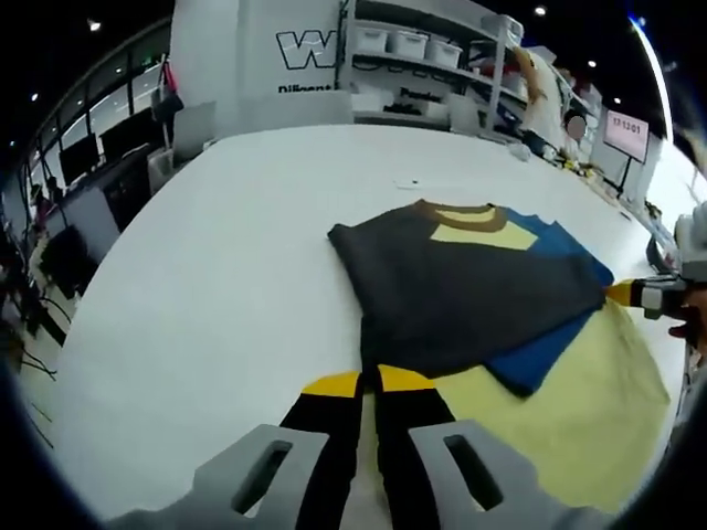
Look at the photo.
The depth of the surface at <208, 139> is 142 cm.
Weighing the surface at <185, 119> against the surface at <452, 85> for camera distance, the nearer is the surface at <185, 119>.
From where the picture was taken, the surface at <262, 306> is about 16 cm away.
